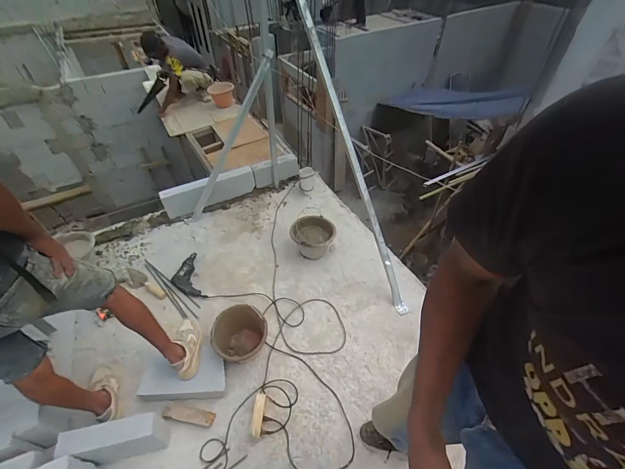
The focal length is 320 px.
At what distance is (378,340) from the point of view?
1.471 m

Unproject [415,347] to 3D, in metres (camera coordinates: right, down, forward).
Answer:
(0.469, 0.513, 1.448)

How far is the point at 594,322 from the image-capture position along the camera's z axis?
0.195 m

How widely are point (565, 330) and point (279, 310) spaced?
4.617 feet

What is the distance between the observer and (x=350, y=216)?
2037 millimetres

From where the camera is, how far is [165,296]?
157.8cm

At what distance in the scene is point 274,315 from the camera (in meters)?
1.534

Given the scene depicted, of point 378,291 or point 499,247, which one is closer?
point 499,247

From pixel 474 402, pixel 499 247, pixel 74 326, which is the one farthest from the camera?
pixel 74 326

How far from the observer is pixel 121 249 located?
180.2 centimetres

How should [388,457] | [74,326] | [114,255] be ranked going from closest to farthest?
[388,457]
[74,326]
[114,255]

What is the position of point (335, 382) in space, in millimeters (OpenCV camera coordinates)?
(97, 625, 1343)

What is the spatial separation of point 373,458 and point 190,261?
122.4 cm

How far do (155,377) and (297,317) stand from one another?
2.045 feet

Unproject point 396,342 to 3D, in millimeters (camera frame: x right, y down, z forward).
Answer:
(390, 497, 1466)

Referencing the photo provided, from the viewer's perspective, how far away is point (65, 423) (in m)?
1.093

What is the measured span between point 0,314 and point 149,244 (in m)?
1.156

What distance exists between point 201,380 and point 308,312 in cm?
55.2

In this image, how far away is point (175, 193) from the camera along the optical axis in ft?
6.170

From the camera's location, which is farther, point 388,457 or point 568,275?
point 388,457

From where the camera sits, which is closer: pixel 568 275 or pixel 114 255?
pixel 568 275

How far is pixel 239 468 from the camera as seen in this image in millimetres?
1143

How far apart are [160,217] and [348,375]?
1400 millimetres
